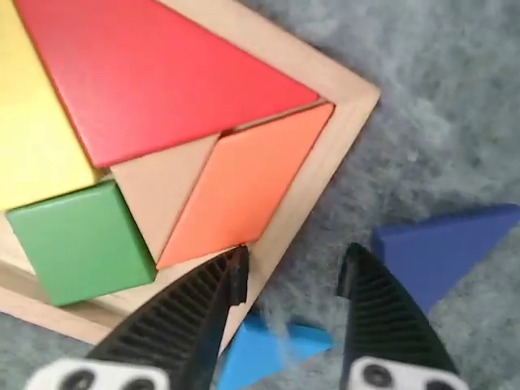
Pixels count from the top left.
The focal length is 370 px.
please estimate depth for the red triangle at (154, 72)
103 millimetres.
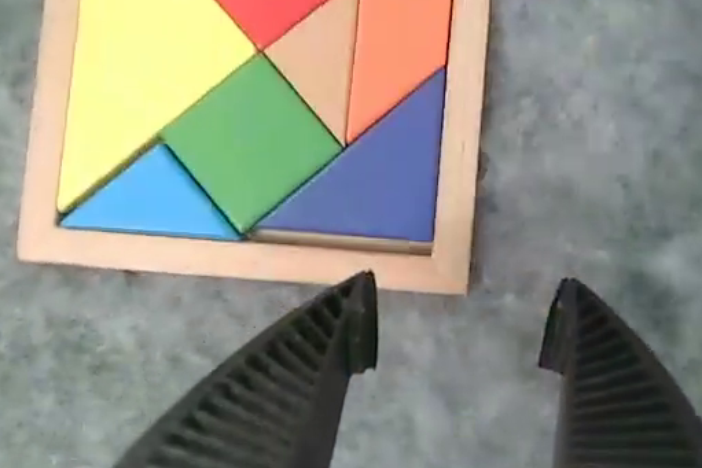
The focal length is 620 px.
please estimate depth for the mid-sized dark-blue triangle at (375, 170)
169 millimetres.
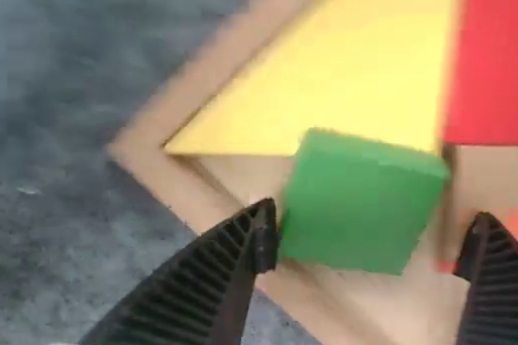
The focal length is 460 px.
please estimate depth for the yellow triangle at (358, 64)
114 millimetres.
